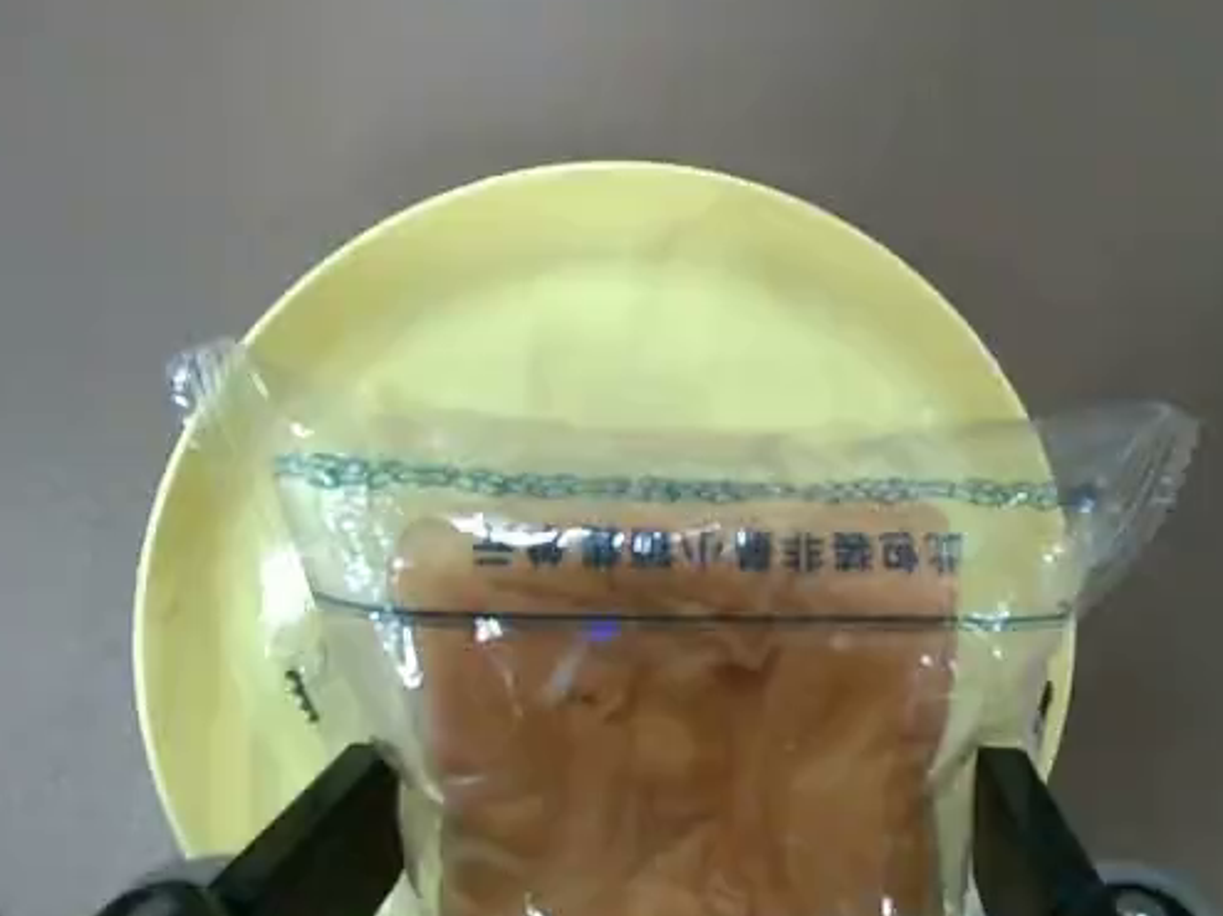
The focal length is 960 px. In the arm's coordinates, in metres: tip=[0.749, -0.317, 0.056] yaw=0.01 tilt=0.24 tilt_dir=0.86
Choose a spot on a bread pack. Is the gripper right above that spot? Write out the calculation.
Bread pack: at (682, 654)
Where the gripper would land: (693, 758)
Error right in the image ~ -0.004 m
Error up in the image ~ 0.021 m
Image right, in the arm's axes = (cos(yaw), sin(yaw)) = (cos(0.01), sin(0.01)) = (1.000, 0.010)
Image up, in the arm's axes = (-sin(yaw), cos(yaw)) = (-0.010, 1.000)
Move = error right * image right + error up * image up = -0.004 * (1.000, 0.010) + 0.021 * (-0.010, 1.000) = (-0.004, 0.021) m
New position = tip + move = (0.749, -0.317) + (-0.004, 0.021) = (0.745, -0.296) m
Distance to move = sqrt((-0.004)**2 + 0.021**2) = 0.021 m
Lined up (within 0.02 m)? 0.021 >= 0.02, so no
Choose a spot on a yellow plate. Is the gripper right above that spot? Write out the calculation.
Yellow plate: at (592, 285)
Where the gripper would land: (693, 758)
Error right in the image ~ -0.017 m
Error up in the image ~ 0.087 m
Image right, in the arm's axes = (cos(yaw), sin(yaw)) = (cos(0.01), sin(0.01)) = (1.000, 0.010)
Image up, in the arm's axes = (-sin(yaw), cos(yaw)) = (-0.010, 1.000)
Move = error right * image right + error up * image up = -0.017 * (1.000, 0.010) + 0.087 * (-0.010, 1.000) = (-0.018, 0.087) m
New position = tip + move = (0.749, -0.317) + (-0.018, 0.087) = (0.731, -0.230) m
Distance to move = sqrt((-0.018)**2 + 0.087**2) = 0.089 m
Lined up (within 0.02 m)? 0.089 >= 0.02, so no
